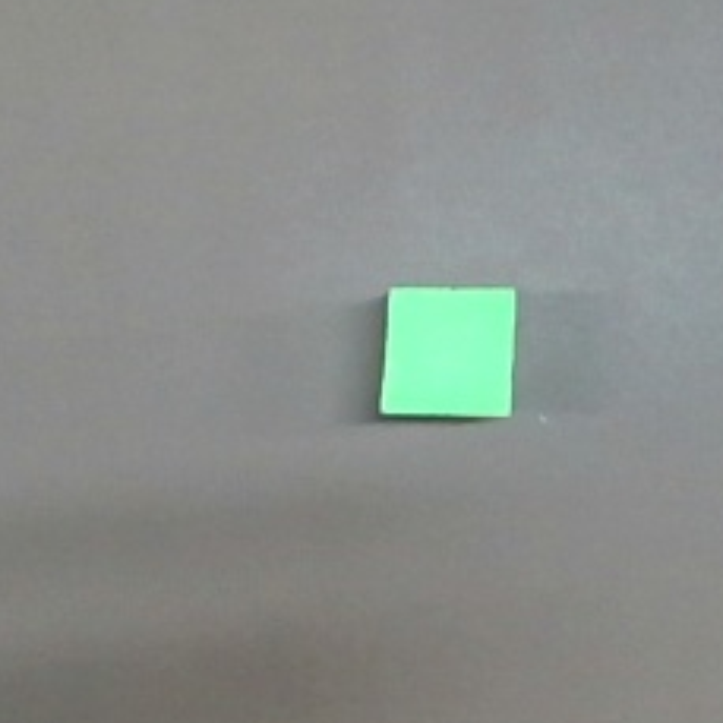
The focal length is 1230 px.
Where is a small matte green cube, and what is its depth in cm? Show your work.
Location: (446, 367)
Endpoints: (386, 352), (513, 352)
Apparent size = 513 - 386 = 127 px
Real size ≈ 5.8 cm
Distance = focal length · real size / apparent size = 1230 · 5.8 / 127 = 56.2 cm
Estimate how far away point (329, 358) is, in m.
0.622
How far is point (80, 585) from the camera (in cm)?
63.3
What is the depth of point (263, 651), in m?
0.631
